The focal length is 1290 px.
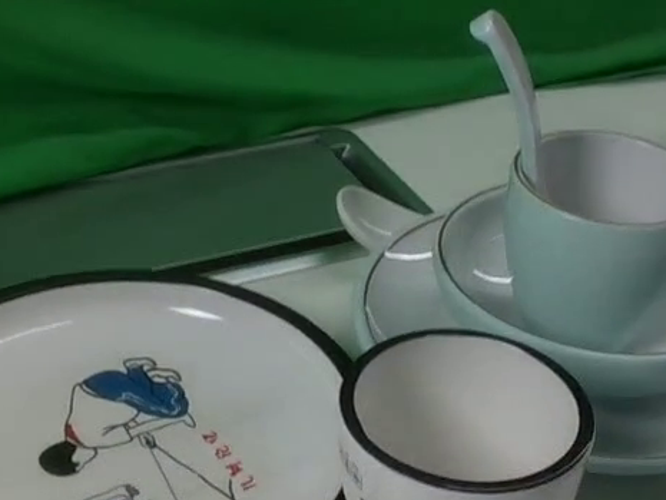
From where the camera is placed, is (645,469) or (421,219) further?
(421,219)

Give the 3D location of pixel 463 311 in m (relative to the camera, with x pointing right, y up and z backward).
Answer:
(0.049, -0.023, -0.482)

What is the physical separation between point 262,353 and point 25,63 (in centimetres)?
19.5

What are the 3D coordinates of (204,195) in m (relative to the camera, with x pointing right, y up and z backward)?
(-0.062, 0.026, -0.619)

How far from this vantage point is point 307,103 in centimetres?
67.6

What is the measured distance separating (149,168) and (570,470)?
326 mm

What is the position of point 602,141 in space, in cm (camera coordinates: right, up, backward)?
(10.6, 4.3, -51.0)

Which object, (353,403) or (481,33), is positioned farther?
(481,33)

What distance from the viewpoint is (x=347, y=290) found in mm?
567

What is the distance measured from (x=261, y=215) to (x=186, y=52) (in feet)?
0.300

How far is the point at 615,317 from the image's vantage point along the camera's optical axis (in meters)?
0.492

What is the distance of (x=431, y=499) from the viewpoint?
0.367 m

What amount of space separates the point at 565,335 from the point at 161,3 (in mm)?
256

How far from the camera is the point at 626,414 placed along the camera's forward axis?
499 mm

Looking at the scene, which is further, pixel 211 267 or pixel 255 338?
pixel 211 267

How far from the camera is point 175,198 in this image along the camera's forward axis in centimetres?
61.5

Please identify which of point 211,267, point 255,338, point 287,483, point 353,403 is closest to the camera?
point 353,403

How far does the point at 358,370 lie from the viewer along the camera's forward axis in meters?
0.404

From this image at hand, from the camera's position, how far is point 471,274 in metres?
0.521

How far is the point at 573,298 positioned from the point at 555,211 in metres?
0.041

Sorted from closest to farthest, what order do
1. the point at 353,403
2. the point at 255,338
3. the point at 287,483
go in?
1. the point at 353,403
2. the point at 287,483
3. the point at 255,338

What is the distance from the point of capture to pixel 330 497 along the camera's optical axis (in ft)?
1.444

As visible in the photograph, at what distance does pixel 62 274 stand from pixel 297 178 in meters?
0.154
